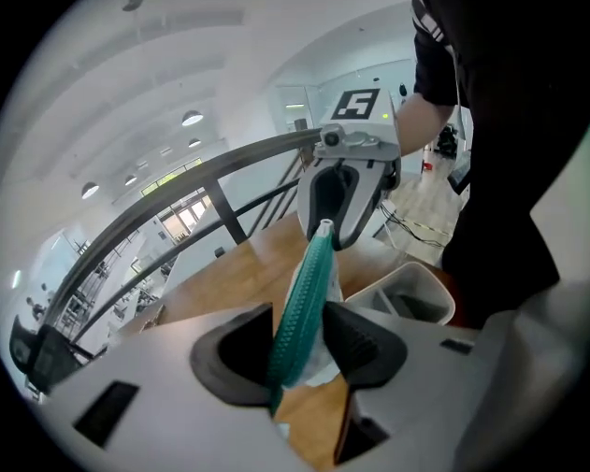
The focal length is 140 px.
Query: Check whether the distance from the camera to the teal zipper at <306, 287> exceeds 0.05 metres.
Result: Yes
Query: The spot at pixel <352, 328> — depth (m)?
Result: Roughly 0.066 metres
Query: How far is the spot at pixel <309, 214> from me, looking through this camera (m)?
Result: Roughly 0.144 metres
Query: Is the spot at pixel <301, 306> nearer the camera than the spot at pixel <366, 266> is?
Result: Yes
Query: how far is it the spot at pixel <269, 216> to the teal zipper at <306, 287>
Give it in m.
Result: Roughly 2.277 metres
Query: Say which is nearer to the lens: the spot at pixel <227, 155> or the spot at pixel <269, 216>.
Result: The spot at pixel <227, 155>
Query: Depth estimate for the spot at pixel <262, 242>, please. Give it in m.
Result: Roughly 0.446 metres
